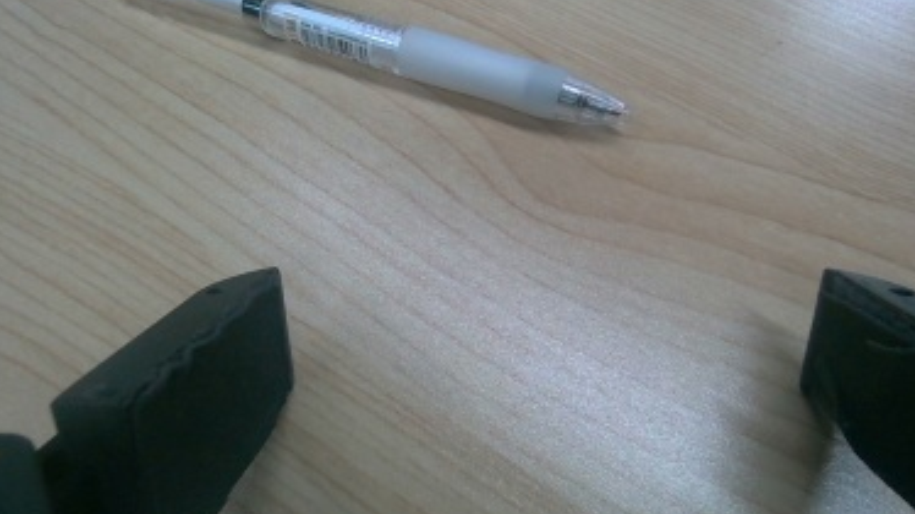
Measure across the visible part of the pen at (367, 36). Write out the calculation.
Actual size ≈ 1.0 cm
Edge pixels: (360, 63), (372, 21)
Apparent size = √((372 - 360)² + (63 - 21)²) = 44 px
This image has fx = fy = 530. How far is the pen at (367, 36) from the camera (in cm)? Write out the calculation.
Depth = focal length · actual size / apparent size = 530 · 1.0 / 44 = 12.0 cm
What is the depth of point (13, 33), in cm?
13.9
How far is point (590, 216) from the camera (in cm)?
11.3
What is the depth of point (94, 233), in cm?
11.2
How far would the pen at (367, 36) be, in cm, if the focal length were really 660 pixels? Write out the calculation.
Depth = focal length · actual size / apparent size = 660 · 1.0 / 44 = 15.0 cm
